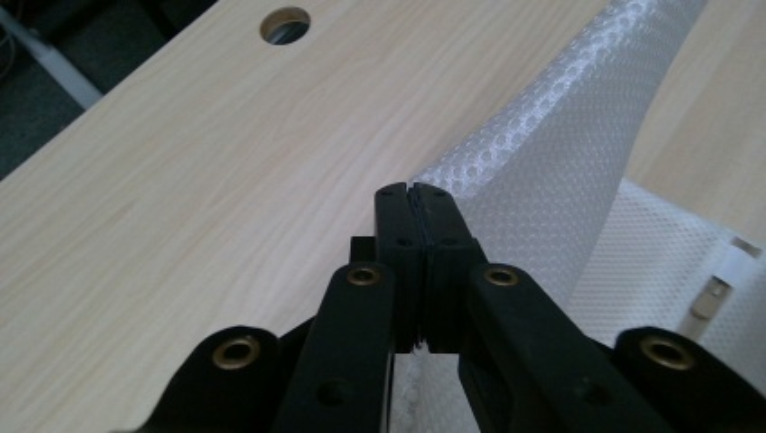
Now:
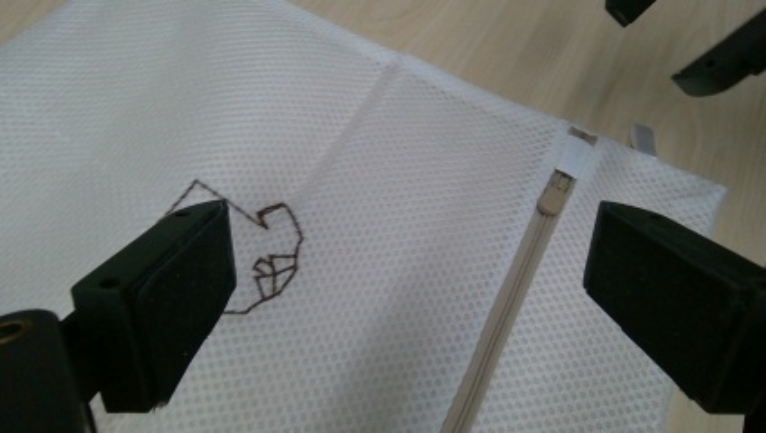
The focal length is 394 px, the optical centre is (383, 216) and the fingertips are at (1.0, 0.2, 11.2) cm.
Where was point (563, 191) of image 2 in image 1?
[718, 297]
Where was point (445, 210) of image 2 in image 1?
[605, 300]
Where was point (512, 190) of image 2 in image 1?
[667, 290]
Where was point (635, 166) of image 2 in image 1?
out of view
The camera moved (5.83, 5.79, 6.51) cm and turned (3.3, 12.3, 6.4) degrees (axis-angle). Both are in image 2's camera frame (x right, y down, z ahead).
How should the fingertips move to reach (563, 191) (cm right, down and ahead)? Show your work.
Same point in image 1: (718, 297)
Lens distortion: small
Without the rotation = (718, 297) rotated by (-3.3, -12.3, -6.4) degrees = (602, 279)
Shift in y = 279 - 191 = 88 px
Pixels from centre = 279 - 216 = 63 px
Depth = (focal length · move down - pixels from centre · move ahead) / shift = (394 · 5.79 - 63 · 6.51) / 88 = (2281.26 - 410.13) / 88 = 1871.13 / 88 = 21.3 cm
Right of the camera = (x - centre x) · depth / focal length = (563 - 383) · 21.3 / 394 = 9.7 cm
Down from the camera = (y - centre y) · depth / focal length = (191 - 216) · 21.3 / 394 = -1.4 cm
From the fingertips = (right, down, depth) - fingertips = (9.7, -1.4, 21.3) - (1.0, 0.2, 11.2) = (8.7, -1.6, 10.1) cm
Between the fingers? no
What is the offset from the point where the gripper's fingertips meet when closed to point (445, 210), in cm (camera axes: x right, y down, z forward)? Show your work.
Same point in image 1: (605, 300)
Lens distortion: small
Without the rotation = (605, 300) rotated by (-3.3, -12.3, -6.4) degrees = (514, 296)
Shift in y = 296 - 210 = 86 px
Pixels from centre = 296 - 216 = 80 px
Depth = (focal length · move down - pixels from centre · move ahead) / shift = (394 · 5.79 - 80 · 6.51) / 86 = (2281.26 - 520.8) / 86 = 1760.46 / 86 = 20.5 cm
Right of the camera = (x - centre x) · depth / focal length = (445 - 383) · 20.5 / 394 = 3.2 cm
Down from the camera = (y - centre y) · depth / focal length = (210 - 216) · 20.5 / 394 = -0.3 cm
From the fingertips = (right, down, depth) - fingertips = (3.2, -0.3, 20.5) - (1.0, 0.2, 11.2) = (2.2, -0.5, 9.3) cm
Between the fingers? no
